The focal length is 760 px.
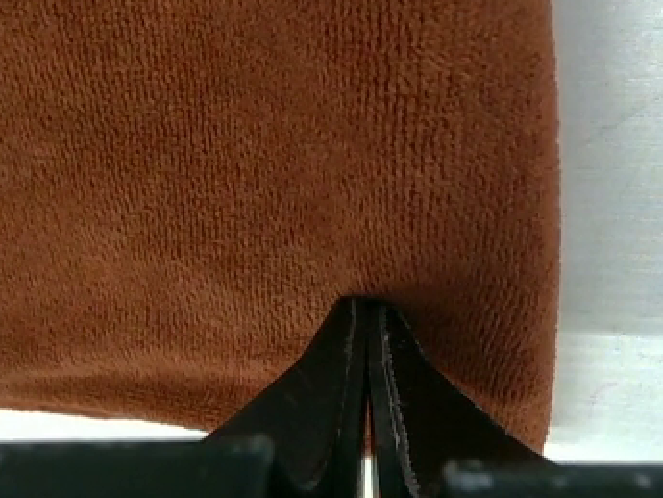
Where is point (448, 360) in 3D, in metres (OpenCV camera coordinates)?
(0.022, 0.021, 0.141)

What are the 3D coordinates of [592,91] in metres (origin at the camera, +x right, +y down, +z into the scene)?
(0.040, -0.024, 0.113)

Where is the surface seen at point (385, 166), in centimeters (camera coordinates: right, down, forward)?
(0.8, -1.3, 11.6)

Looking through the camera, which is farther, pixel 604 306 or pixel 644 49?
pixel 604 306

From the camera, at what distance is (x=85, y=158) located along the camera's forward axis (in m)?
0.134

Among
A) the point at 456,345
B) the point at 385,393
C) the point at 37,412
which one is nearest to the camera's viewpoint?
the point at 385,393

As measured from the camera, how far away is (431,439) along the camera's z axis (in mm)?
80

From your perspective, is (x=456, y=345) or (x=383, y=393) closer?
(x=383, y=393)

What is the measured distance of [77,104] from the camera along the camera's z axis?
127 mm

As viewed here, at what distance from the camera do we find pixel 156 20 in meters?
0.115

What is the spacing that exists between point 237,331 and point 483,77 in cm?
7.5

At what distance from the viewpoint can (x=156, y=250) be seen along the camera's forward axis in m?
0.144

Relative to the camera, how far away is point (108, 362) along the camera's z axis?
17.0cm

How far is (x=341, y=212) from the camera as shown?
0.127 m

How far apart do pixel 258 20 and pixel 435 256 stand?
1.84 inches

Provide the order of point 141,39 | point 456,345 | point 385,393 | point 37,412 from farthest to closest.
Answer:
point 37,412
point 456,345
point 141,39
point 385,393

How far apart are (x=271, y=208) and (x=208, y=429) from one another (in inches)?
2.76

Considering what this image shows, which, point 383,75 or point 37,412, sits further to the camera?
point 37,412

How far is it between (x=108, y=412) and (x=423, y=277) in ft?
0.316

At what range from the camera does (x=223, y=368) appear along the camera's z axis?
16.2 cm

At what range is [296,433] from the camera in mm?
82

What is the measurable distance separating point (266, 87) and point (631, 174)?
60 mm

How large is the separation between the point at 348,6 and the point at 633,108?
47mm
